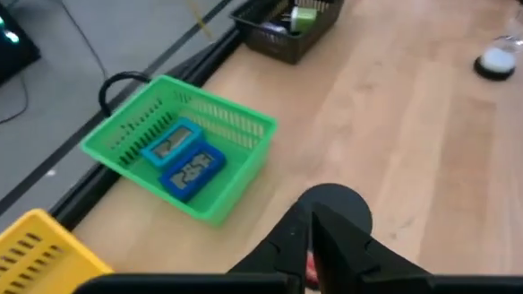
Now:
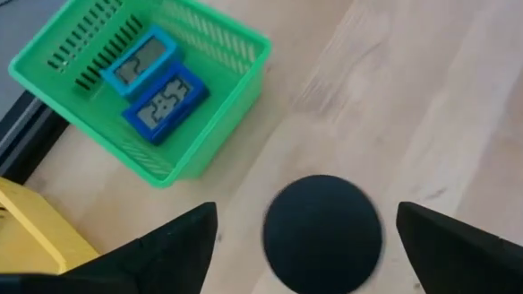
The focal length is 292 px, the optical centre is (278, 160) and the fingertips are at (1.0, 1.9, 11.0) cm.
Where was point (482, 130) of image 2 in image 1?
[428, 177]
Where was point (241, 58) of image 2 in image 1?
[252, 135]
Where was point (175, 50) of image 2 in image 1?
[200, 133]
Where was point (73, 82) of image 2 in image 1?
[118, 157]
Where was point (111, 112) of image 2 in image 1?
[150, 178]
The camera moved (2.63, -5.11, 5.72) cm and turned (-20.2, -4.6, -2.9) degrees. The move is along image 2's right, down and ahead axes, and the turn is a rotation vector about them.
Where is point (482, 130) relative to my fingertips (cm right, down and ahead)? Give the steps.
In image 1: (428, 177)
Lens distortion: small
Without the rotation = (428, 177) rotated by (20.2, 4.6, 2.9) degrees = (467, 79)
Parallax in y = 79 − 130 = -51 px
Pixels from centre = 79 − 160 = -81 px
Depth = (focal length × move down − pixels from centre × move ahead) / parallax = (292 × (-5.11) − (-81) × 5.72) / (-51) = (-1492.12 − (-463.32)) / (-51) = -1028.8 / (-51) = 20.2 cm
Right of the camera ≈ 14.3 cm
Down from the camera ≈ -2.1 cm
From the fingertips = (right, down, depth) − fingertips = (14.3, -2.1, 20.2) − (1.0, 1.9, 11.0) = (13.3, -4.0, 9.2) cm
Between the fingers? no
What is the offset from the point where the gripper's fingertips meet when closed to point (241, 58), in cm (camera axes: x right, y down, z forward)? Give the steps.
In image 1: (252, 135)
Lens distortion: small
Without the rotation = (252, 135) rotated by (20.2, 4.6, 2.9) degrees = (279, 23)
Parallax in x = 279 − 241 = 38 px
Pixels from centre = 279 − 278 = 1 px
Depth = (focal length × move right − pixels from centre × move ahead) / parallax = (292 × 2.63 − 1 × 5.72) / 38 = (767.96 − 5.72) / 38 = 762.24 / 38 = 20.1 cm
Right of the camera = (x − centre x) × depth / focal length = (241 − 278) × 20.1 / 292 = -2.5 cm
Down from the camera = (y − centre y) × depth / focal length = (58 − 160) × 20.1 / 292 = -7.0 cm
From the fingertips = (right, down, depth) − fingertips = (-2.5, -7.0, 20.1) − (1.0, 1.9, 11.0) = (-3.5, -8.9, 9.1) cm
Between the fingers? no
